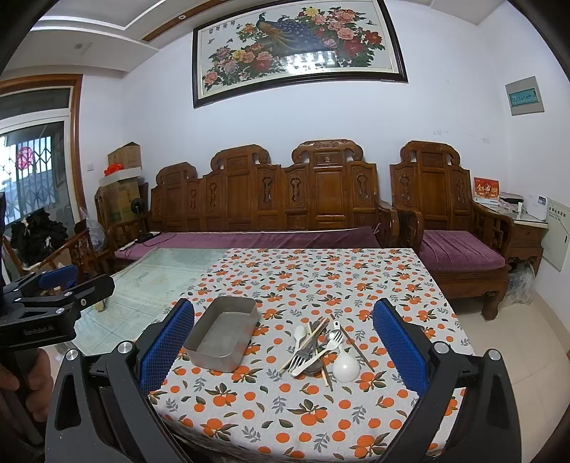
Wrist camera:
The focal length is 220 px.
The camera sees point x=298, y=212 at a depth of 1.589 m.
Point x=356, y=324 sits 0.490 m from the camera.
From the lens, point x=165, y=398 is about 0.304 m away.
